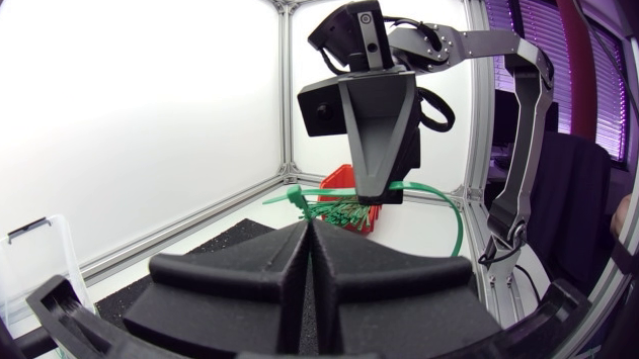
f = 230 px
- depth reading for the surface at (213,97): 583 mm.
- foreground pick, the surface at (419,37) vs the surface at (163,61): The surface at (419,37).
- 3D distance between the surface at (419,37) and the surface at (204,127): 580 mm.
- more remote of the surface at (204,127) and the surface at (162,231): The surface at (204,127).
